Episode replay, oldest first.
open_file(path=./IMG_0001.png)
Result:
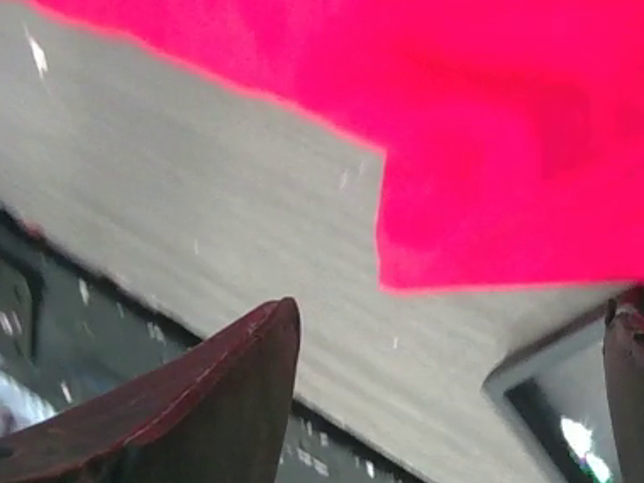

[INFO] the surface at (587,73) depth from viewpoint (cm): 22.0
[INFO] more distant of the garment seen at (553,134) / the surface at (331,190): surface at (331,190)
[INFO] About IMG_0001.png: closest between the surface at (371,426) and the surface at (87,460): surface at (87,460)
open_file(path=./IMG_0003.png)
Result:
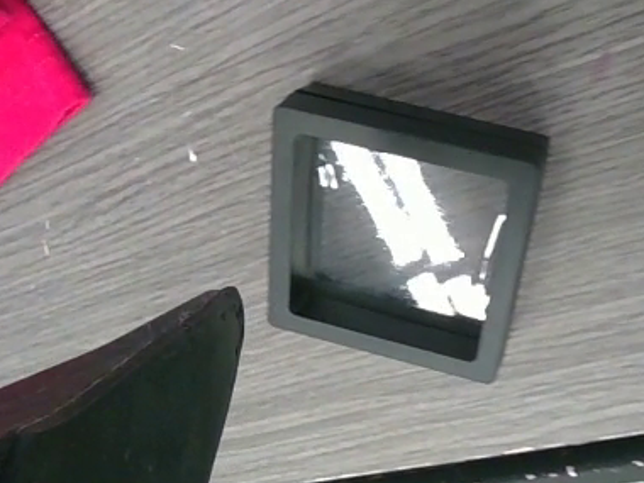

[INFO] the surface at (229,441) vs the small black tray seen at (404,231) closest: small black tray seen at (404,231)
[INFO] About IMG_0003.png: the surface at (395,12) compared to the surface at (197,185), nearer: surface at (395,12)
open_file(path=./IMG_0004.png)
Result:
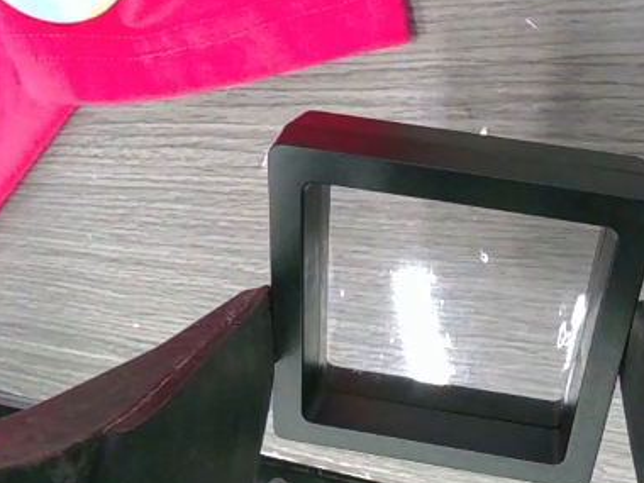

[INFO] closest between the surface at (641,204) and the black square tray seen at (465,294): surface at (641,204)
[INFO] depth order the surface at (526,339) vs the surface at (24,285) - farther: surface at (24,285)
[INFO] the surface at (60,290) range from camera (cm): 32.8
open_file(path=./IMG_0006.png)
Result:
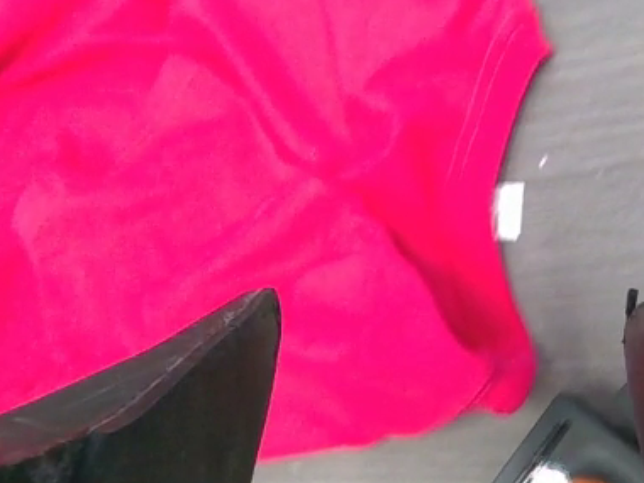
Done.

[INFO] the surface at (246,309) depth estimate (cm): 14.1
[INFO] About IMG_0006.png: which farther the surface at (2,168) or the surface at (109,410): surface at (2,168)
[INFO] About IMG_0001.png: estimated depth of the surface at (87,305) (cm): 44.1
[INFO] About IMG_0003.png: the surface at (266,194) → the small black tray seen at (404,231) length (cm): 4.4
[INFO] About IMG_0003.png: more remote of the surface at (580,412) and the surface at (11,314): surface at (11,314)
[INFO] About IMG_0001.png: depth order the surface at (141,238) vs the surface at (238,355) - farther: surface at (141,238)
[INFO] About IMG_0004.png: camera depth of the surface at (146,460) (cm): 9.3
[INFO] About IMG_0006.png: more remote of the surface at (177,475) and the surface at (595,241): surface at (595,241)
